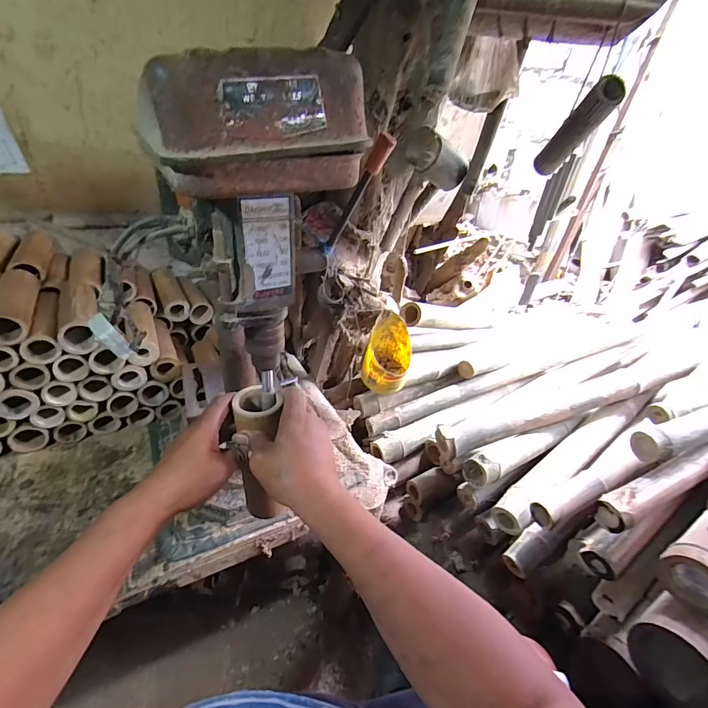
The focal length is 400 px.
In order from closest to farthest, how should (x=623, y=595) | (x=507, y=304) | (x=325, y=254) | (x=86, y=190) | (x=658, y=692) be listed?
(x=325, y=254) → (x=658, y=692) → (x=623, y=595) → (x=86, y=190) → (x=507, y=304)

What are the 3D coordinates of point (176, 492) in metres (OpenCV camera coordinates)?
(-0.170, 0.133, 0.386)

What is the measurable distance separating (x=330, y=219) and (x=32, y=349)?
0.589 meters

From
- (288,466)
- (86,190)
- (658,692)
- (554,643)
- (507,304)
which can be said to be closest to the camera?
(288,466)

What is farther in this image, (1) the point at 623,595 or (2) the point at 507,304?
(2) the point at 507,304

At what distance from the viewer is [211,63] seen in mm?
240

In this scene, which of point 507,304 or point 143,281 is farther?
point 507,304

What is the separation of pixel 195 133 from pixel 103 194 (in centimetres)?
83.6

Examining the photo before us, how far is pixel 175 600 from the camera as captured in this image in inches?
38.66

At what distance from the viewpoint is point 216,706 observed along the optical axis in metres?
0.356

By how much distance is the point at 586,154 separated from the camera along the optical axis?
1709 mm

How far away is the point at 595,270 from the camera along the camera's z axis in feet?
6.809

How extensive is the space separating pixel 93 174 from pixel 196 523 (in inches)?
29.66

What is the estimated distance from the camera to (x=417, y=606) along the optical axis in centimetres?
32.5

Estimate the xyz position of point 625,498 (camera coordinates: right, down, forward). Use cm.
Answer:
(37.8, 20.1, 55.9)

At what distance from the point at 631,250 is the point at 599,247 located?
18.4 cm

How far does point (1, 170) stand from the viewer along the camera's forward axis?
0.758 meters

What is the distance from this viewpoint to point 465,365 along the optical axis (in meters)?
1.006

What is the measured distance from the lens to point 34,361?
640 millimetres

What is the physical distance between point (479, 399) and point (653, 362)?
1.475 feet

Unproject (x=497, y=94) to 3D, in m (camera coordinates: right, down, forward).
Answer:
(0.242, -0.436, 0.675)

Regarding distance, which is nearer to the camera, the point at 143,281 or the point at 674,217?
the point at 143,281

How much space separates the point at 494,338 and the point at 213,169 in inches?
40.60
